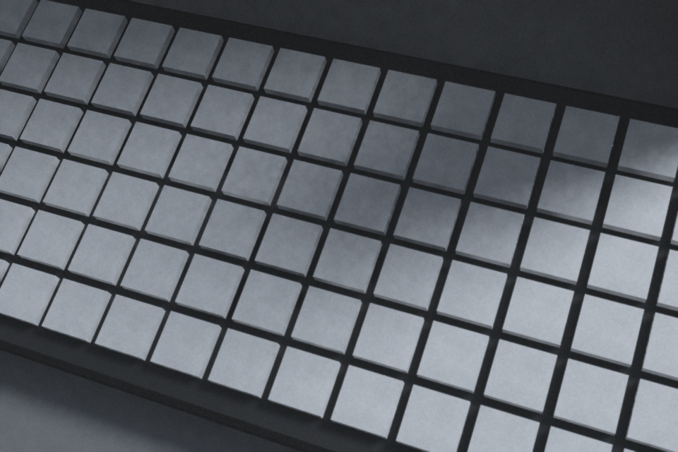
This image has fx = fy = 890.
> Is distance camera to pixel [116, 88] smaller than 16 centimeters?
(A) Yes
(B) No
B
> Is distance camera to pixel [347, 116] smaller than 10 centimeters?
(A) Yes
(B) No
B
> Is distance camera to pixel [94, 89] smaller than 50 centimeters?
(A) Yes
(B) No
A
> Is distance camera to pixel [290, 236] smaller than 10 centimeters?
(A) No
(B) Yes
A
